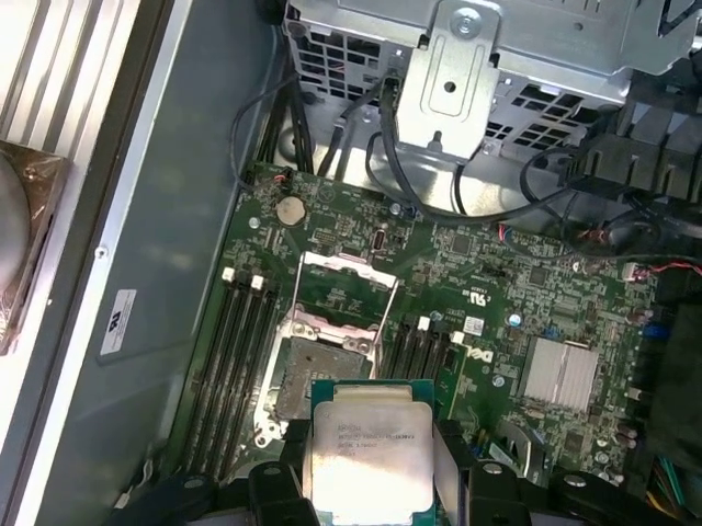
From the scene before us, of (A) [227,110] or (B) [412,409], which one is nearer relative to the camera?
(B) [412,409]

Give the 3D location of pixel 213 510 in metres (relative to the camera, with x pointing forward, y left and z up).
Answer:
(0.100, 0.031, -0.056)

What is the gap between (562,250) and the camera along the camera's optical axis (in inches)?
12.13

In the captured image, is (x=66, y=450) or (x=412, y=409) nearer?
(x=412, y=409)

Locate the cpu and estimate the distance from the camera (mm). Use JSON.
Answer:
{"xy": [368, 444], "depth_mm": 154}

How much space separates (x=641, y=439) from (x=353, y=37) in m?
0.316

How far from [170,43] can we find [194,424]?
0.240 meters

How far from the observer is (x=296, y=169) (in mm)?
328

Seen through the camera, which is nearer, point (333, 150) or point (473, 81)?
point (473, 81)

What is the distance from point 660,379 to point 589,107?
177 millimetres

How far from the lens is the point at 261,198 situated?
0.311 meters

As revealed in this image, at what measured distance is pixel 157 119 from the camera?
166mm

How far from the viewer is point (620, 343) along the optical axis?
303mm

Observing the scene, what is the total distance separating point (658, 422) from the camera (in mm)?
271

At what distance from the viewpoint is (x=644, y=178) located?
235 millimetres

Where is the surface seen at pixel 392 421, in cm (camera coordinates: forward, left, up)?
(15.5, -1.6, -5.5)

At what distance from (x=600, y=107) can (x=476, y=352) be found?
170 millimetres

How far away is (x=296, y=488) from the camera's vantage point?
3.97 inches
